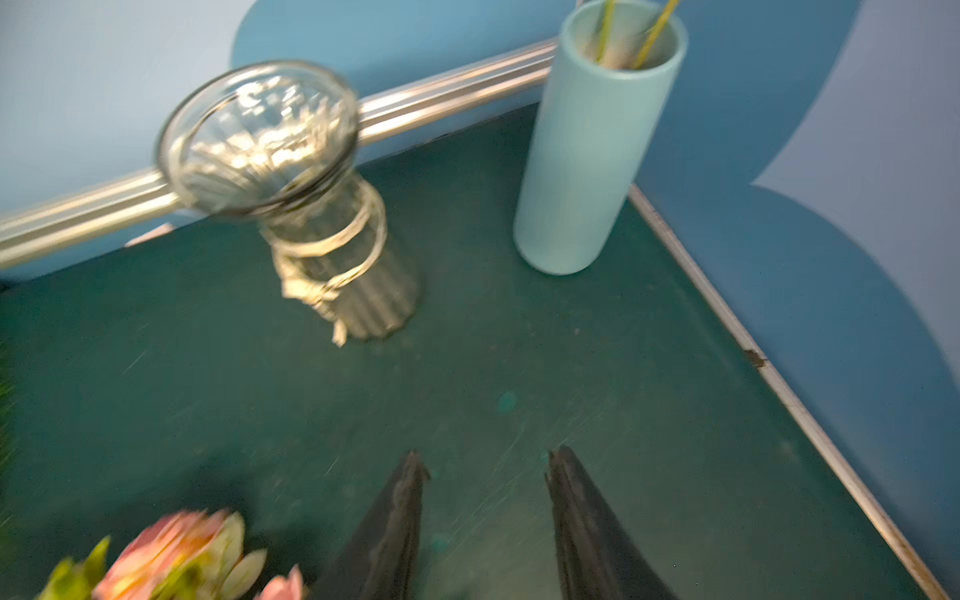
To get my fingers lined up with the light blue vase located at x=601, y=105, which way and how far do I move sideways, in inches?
2.6 right
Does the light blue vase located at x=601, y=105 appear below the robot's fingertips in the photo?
no
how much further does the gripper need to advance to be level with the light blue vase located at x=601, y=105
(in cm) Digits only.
16.3
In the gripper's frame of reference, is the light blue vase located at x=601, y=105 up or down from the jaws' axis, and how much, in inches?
3.4 up
